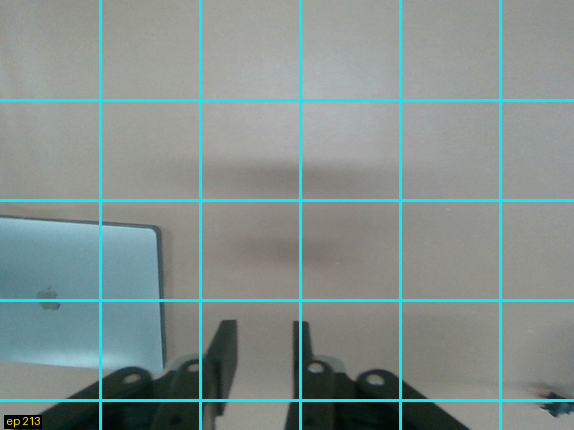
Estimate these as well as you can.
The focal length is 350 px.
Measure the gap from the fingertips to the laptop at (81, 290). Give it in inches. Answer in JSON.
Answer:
{"answer_in": 15.6}
